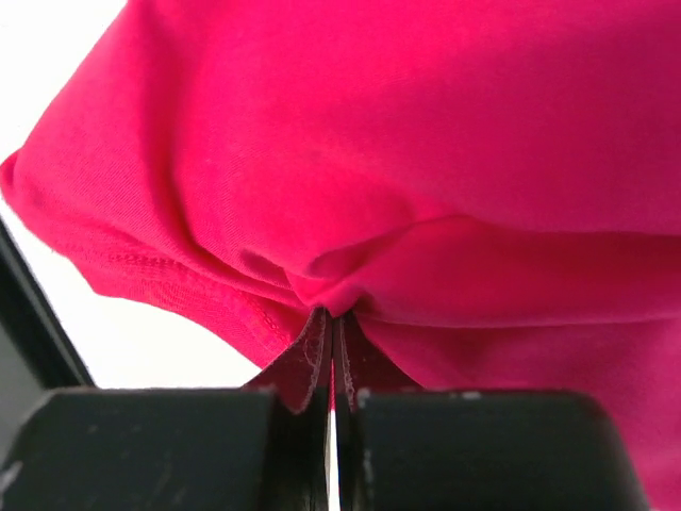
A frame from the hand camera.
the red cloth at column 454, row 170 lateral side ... right
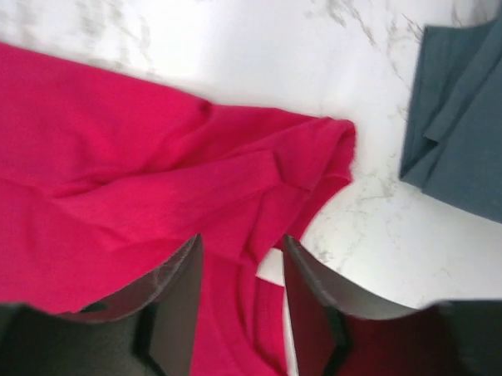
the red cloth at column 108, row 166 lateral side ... left
